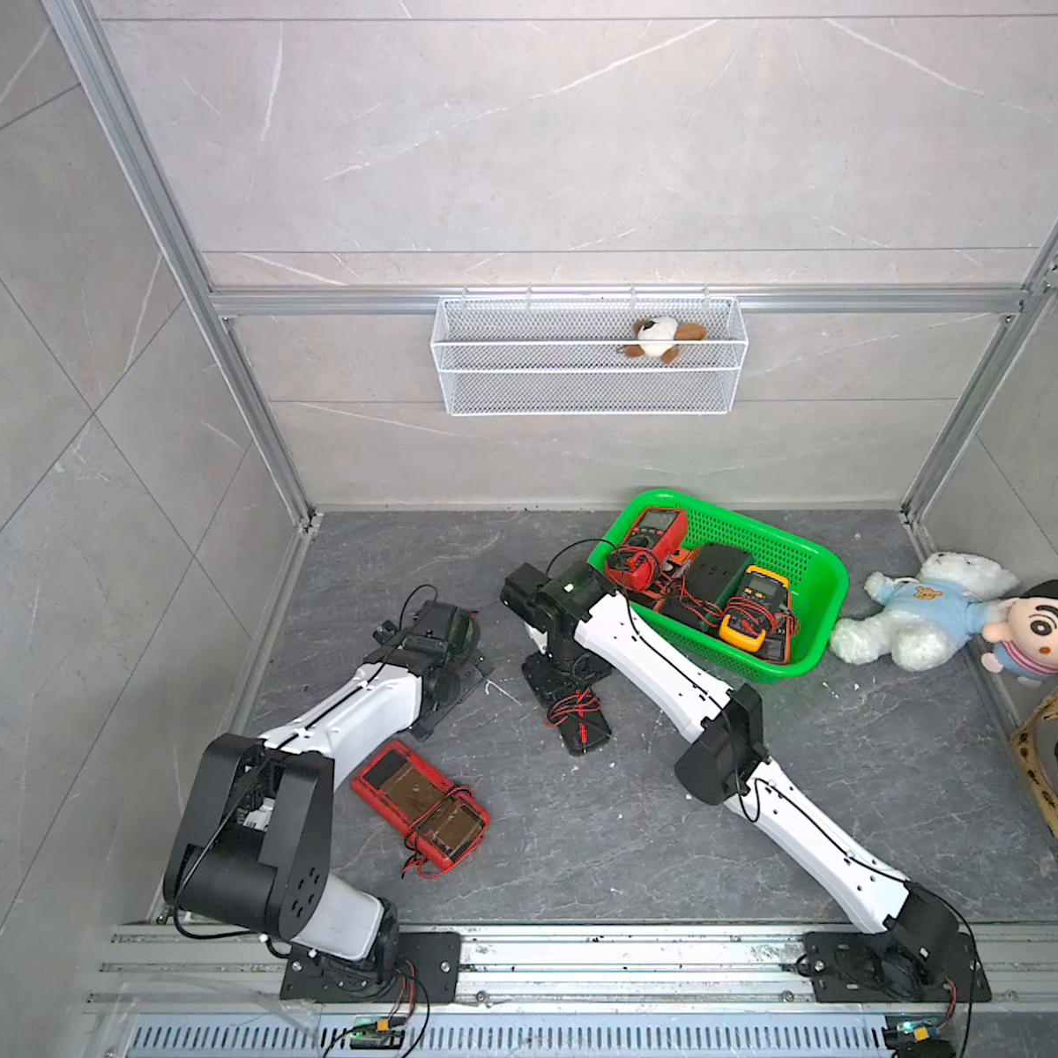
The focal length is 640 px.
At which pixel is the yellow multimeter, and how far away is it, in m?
(761, 620), 0.957 m
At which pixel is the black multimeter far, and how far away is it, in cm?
(714, 571), 103.4 cm
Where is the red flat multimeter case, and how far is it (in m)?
(442, 820), 0.821 m
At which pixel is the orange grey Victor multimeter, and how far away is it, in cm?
(781, 629), 99.6 cm
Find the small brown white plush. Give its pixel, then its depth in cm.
(654, 337), 88.2 cm
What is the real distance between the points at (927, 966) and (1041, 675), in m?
0.48
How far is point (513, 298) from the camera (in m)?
0.91
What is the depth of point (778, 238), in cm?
88.2
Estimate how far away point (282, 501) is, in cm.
121.4
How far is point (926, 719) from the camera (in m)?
0.96
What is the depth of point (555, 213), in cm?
85.5
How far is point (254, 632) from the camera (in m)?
1.11
